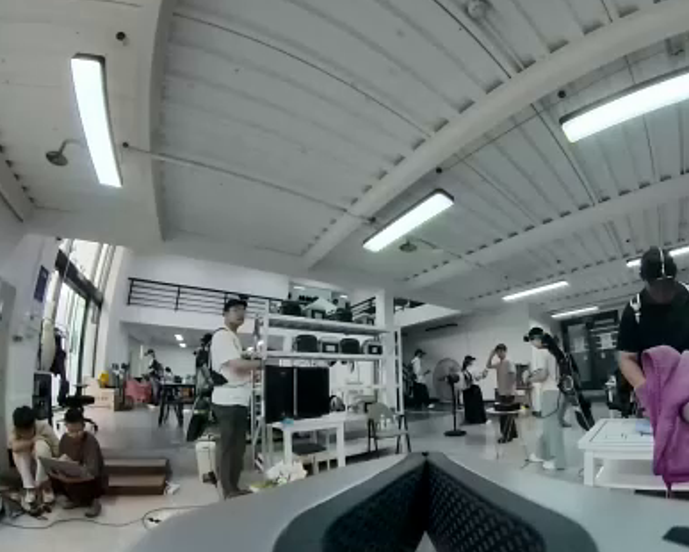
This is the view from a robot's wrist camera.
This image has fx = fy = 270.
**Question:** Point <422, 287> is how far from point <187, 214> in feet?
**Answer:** 12.3

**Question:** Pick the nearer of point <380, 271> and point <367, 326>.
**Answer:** point <367, 326>

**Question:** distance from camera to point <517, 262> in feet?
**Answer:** 12.1

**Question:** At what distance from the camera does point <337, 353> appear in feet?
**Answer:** 11.3

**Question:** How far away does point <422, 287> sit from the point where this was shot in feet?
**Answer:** 15.7

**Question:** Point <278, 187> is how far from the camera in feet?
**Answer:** 8.8

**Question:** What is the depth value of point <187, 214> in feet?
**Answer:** 10.3

